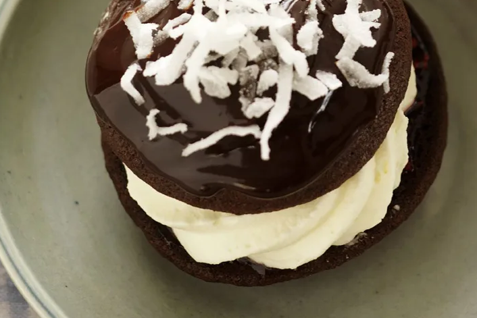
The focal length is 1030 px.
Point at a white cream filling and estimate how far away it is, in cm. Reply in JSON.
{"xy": [290, 222], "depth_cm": 22.8}
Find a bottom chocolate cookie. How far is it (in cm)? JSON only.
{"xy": [334, 256], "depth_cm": 24.5}
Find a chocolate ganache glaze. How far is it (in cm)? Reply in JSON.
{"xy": [210, 115], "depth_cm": 20.3}
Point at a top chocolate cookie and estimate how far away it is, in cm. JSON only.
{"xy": [248, 59], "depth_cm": 20.1}
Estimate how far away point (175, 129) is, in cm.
20.5
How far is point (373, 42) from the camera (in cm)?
20.6
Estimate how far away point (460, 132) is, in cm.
27.1
